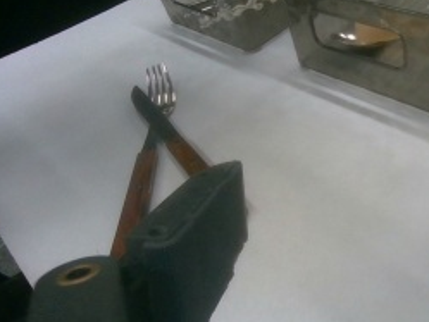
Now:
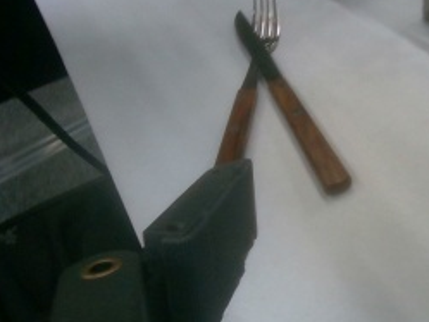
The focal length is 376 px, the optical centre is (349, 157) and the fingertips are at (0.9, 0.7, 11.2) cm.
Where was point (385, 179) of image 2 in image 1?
[278, 202]
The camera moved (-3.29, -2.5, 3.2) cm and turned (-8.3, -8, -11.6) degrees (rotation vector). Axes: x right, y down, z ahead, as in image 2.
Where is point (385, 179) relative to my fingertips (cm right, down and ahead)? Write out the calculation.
In image 1: (278, 202)
Lens distortion: small
With the camera's turn undone = (278, 202) rotated by (8.3, 8, 11.6) degrees = (329, 138)
Disparity in x = 329 - 385 = -56 px
Pixels from centre = 329 - 349 = -20 px
Depth = (focal length * move right - pixels from centre * move ahead) / disparity = (376 * (-3.29) - (-20) * 3.2) / (-56) = (-1237.04 - (-64)) / (-56) = -1173.04 / (-56) = 20.9 cm
Right of the camera = (x - centre x) * depth / focal length = (385 - 349) * 20.9 / 376 = 2.0 cm
Down from the camera = (y - centre y) * depth / focal length = (179 - 157) * 20.9 / 376 = 1.2 cm
From the fingertips = (right, down, depth) - fingertips = (2.0, 1.2, 20.9) - (0.9, 0.7, 11.2) = (1.1, 0.5, 9.7) cm
Between the fingers? no
